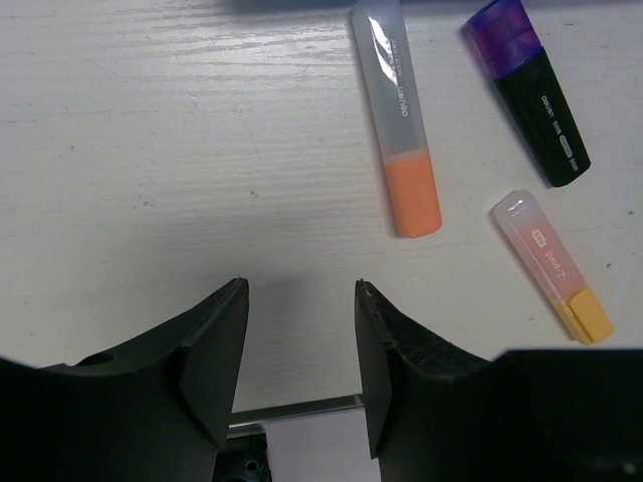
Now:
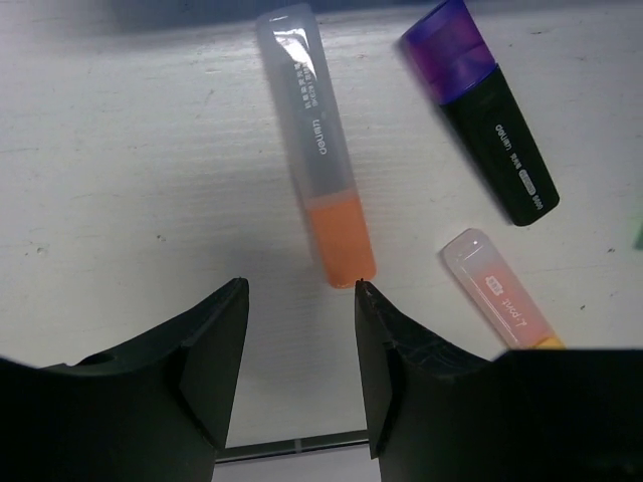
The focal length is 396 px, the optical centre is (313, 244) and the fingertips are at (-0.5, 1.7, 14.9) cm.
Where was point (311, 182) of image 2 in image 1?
[391, 141]
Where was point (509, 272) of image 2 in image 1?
[551, 228]
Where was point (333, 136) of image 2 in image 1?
[411, 102]
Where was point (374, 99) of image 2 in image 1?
[439, 76]
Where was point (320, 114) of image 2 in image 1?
[403, 83]
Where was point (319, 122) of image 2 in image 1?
[403, 89]
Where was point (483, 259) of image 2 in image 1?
[530, 214]
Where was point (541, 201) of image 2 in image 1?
[576, 163]
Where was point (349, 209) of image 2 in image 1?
[421, 166]
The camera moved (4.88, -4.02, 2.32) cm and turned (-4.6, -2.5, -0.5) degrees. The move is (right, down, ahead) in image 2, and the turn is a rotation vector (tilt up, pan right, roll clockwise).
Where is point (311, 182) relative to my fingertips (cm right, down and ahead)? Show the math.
Same point in image 1: (391, 141)
Lens distortion: small
Corrected for the turn = (391, 141) rotated by (4.6, 2.5, 0.5) degrees = (412, 106)
Disparity in x = 412 − 311 = 101 px
Pixels from centre = 412 − 313 = 99 px
Depth = (focal length × move right − pixels from centre × move ahead) / disparity = (396 × 4.88 − 99 × 2.32) / 101 = (1932.48 − 229.68) / 101 = 1702.8 / 101 = 16.9 cm
Right of the camera = (x − centre x) × depth / focal length = (311 − 313) × 16.9 / 396 = -0.1 cm
Down from the camera = (y − centre y) × depth / focal length = (182 − 244) × 16.9 / 396 = -2.6 cm
Offset = (right, down, depth) − fingertips = (-0.1, -2.6, 16.9) − (-0.5, 1.7, 14.9) = (0.4, -4.3, 2.0) cm
If I closed now, would that point be between the fingertips? no
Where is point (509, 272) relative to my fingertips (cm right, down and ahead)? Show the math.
Same point in image 1: (551, 228)
Lens distortion: small
Corrected for the turn = (551, 228) rotated by (4.6, 2.5, 0.5) degrees = (577, 197)
Disparity in y = 197 − 272 = -75 px
Pixels from centre = 197 − 244 = -47 px
Depth = (focal length × move down − pixels from centre × move ahead) / disparity = (396 × (-4.02) − (-47) × 2.32) / (-75) = (-1591.92 − (-109.04)) / (-75) = -1482.88 / (-75) = 19.8 cm
Right of the camera = (x − centre x) × depth / focal length = (509 − 313) × 19.8 / 396 = 9.8 cm
Down from the camera = (y − centre y) × depth / focal length = (272 − 244) × 19.8 / 396 = 1.4 cm
Offset = (right, down, depth) − fingertips = (9.8, 1.4, 19.8) − (-0.5, 1.7, 14.9) = (10.3, -0.3, 4.9) cm
If I closed now, would that point be between the fingertips? no
